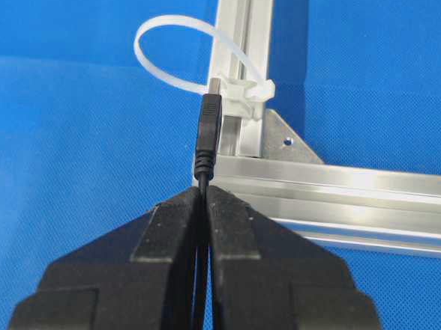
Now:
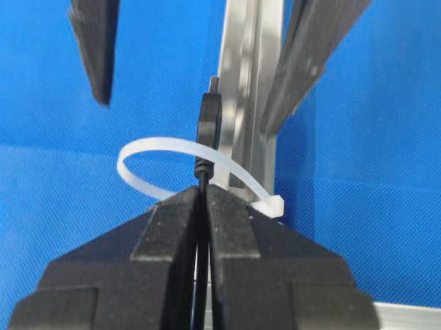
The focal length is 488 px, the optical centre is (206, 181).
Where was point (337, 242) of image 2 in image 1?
[324, 135]
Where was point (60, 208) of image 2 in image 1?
[81, 109]
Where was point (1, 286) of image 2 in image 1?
[32, 172]
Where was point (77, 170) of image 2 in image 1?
[95, 79]
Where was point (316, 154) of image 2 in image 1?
[307, 64]
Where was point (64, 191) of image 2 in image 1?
[84, 95]
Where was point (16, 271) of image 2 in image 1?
[44, 160]
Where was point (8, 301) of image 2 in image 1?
[39, 184]
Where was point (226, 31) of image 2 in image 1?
out of view
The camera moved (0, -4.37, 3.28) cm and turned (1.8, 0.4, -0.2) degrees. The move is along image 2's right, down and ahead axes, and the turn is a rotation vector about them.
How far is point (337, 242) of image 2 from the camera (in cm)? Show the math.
In image 1: (324, 135)
Lens distortion: small
Corrected for the turn = (324, 135) rotated by (-1.8, -0.4, 0.2) degrees = (320, 151)
Shift in y = 151 - 242 = -91 px
Pixels from centre = 151 - 181 = -30 px
Depth = (focal length · move down - pixels from centre · move ahead) / shift = (488 · (-4.37) - (-30) · 3.28) / (-91) = (-2132.56 - (-98.4)) / (-91) = -2034.16 / (-91) = 22.4 cm
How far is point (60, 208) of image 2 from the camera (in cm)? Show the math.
In image 1: (81, 109)
Lens distortion: small
Corrected for the turn = (81, 109) rotated by (-1.8, -0.4, 0.2) degrees = (78, 124)
Shift in y = 124 - 208 = -84 px
Pixels from centre = 124 - 181 = -57 px
Depth = (focal length · move down - pixels from centre · move ahead) / shift = (488 · (-4.37) - (-57) · 3.28) / (-84) = (-2132.56 - (-186.96)) / (-84) = -1945.6 / (-84) = 23.2 cm
